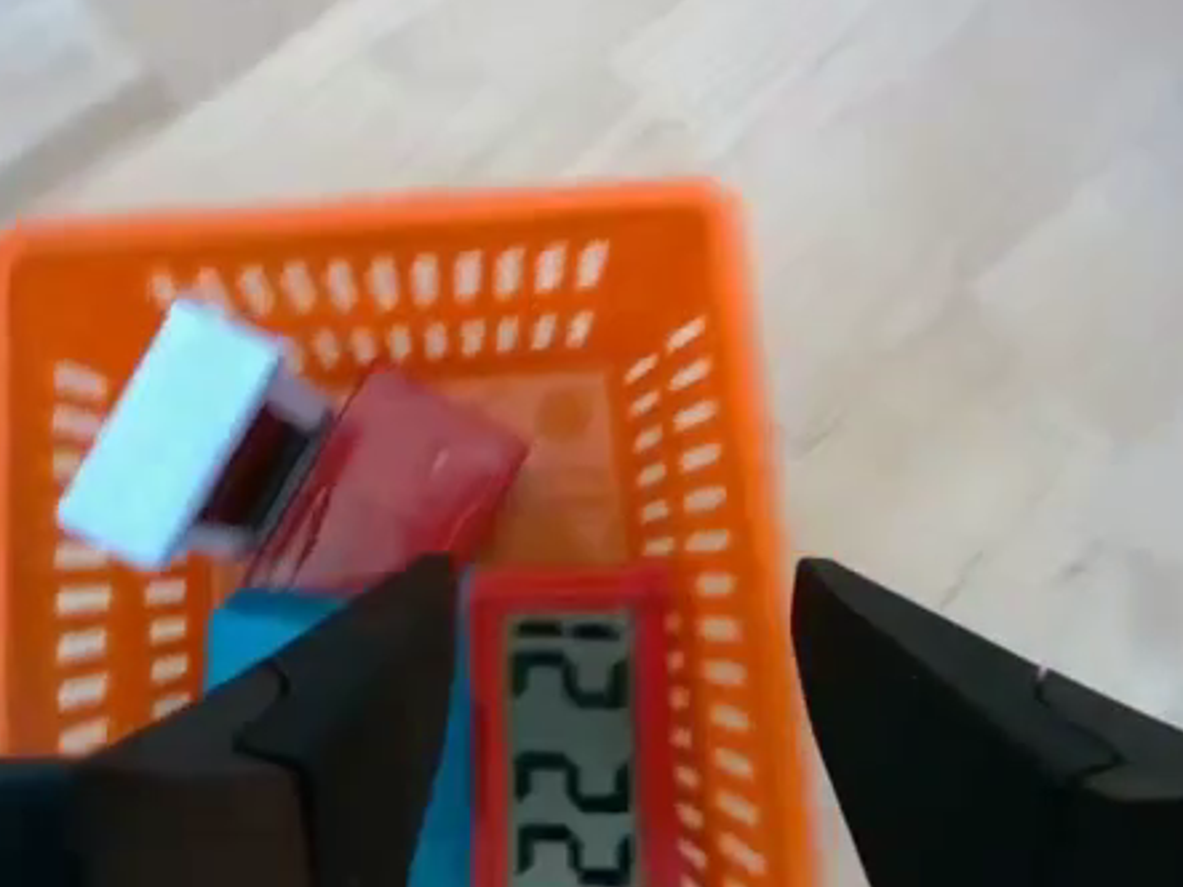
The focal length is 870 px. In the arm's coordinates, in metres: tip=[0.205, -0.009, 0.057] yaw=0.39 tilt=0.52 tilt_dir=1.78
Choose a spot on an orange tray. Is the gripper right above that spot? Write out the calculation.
Orange tray: at (708, 460)
Going straight down, the gripper lands at: (557, 590)
Offset right in the image ≈ 0.021 m
Offset up in the image ≈ 0.020 m
Image right, in the arm's axes = (cos(yaw), sin(yaw)) = (cos(0.39), sin(0.39)) = (0.925, 0.380)
Image up, in the arm's axes = (-sin(yaw), cos(yaw)) = (-0.380, 0.925)
Move = offset right × image right + offset up × image up = 0.021 × (0.925, 0.380) + 0.020 × (-0.380, 0.925) = (0.012, 0.026) m
New position = tip + move = (0.205, -0.009) + (0.012, 0.026) = (0.217, 0.017) m
Distance to move = √(0.012² + 0.026²) = 0.029 m
Lined up (within 0.02 m)? 0.029 ≥ 0.02, so no
